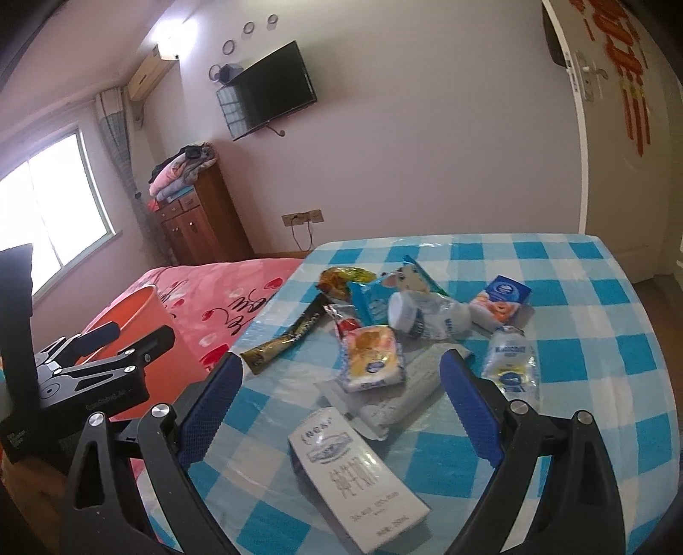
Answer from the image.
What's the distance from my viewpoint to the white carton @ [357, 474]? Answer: roughly 0.16 m
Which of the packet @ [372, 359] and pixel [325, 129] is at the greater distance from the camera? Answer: pixel [325, 129]
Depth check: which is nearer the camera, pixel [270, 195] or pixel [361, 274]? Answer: pixel [361, 274]
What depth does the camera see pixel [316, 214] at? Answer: roughly 1.78 m
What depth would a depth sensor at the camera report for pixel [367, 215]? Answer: roughly 1.62 m
